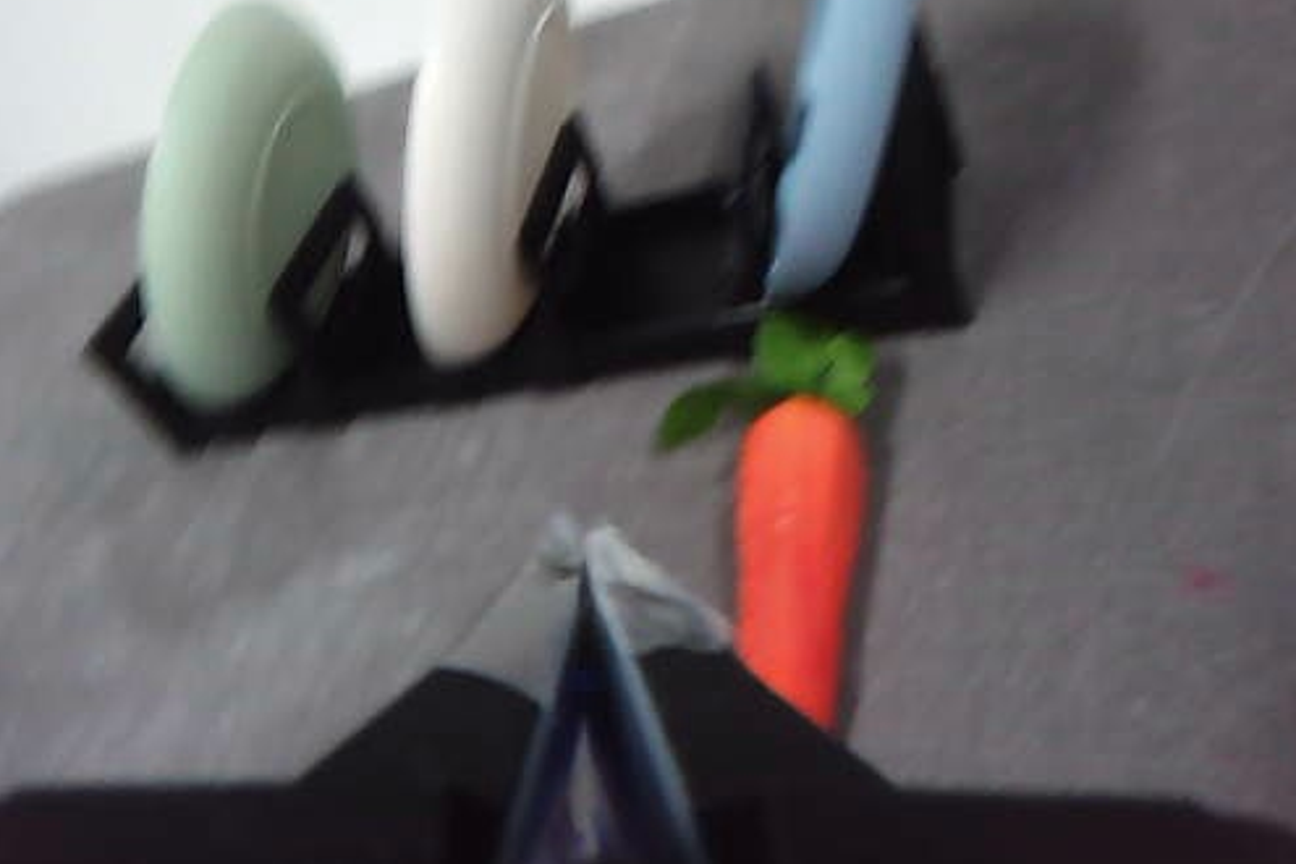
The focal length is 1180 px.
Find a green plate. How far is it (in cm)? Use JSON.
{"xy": [247, 195], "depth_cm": 49.4}
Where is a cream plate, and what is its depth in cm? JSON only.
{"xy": [488, 126], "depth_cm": 42.7}
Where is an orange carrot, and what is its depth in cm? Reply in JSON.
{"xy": [802, 545], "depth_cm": 36.4}
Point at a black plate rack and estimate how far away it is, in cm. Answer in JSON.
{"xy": [593, 297], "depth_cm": 54.3}
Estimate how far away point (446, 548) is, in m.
0.471
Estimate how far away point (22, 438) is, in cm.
69.6
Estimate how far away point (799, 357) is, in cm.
42.4
